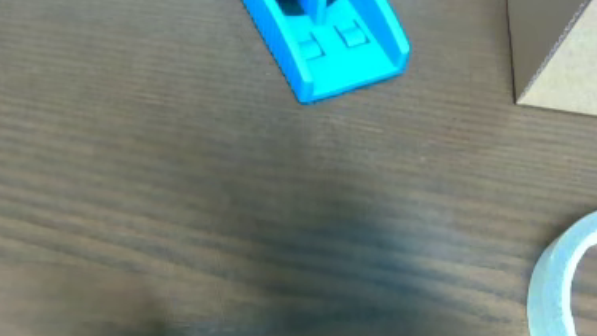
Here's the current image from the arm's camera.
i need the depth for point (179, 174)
Roughly 20.4 cm.
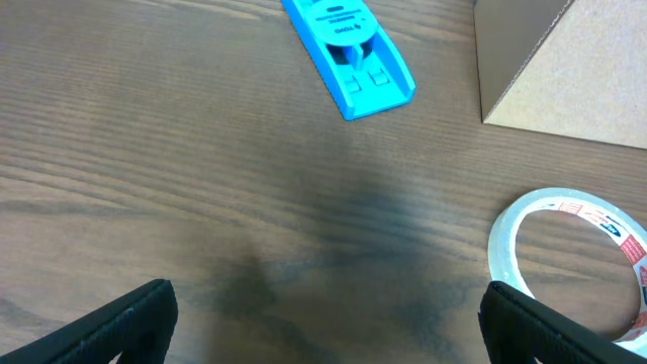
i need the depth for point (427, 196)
Roughly 20.1 cm.
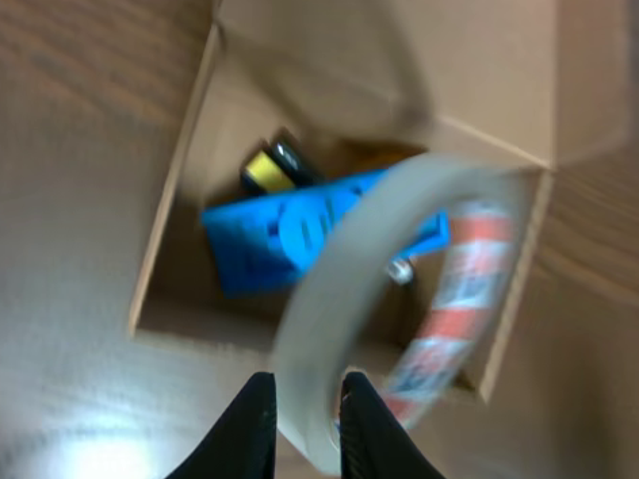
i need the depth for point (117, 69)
Roughly 25.3 cm.
